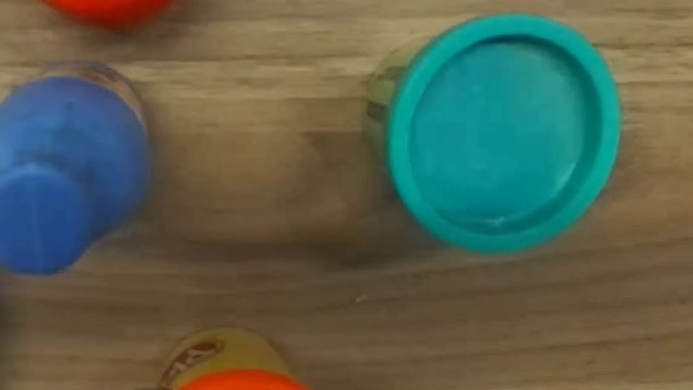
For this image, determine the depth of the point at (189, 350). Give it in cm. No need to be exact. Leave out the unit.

24

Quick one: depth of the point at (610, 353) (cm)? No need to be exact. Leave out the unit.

28

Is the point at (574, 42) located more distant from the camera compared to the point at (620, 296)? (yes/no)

no

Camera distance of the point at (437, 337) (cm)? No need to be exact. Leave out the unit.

27

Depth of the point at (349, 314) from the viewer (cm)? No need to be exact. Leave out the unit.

26

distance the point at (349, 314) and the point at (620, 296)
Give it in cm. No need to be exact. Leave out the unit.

8

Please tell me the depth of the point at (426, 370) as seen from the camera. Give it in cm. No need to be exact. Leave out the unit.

27

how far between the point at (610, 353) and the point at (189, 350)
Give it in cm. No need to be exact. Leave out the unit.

13

